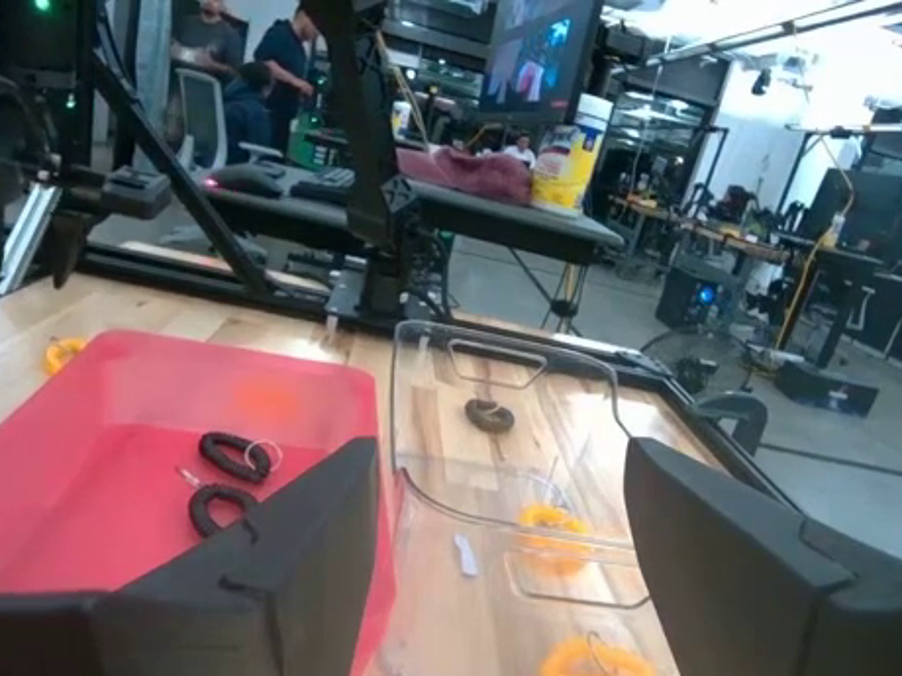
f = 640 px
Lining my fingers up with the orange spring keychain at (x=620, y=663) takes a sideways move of 76 mm right.
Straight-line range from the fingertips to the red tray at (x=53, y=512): 341 mm.
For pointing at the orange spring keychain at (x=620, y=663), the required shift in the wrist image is down.
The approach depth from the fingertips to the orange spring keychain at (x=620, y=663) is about 156 mm.
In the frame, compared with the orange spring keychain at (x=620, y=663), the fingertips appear higher.
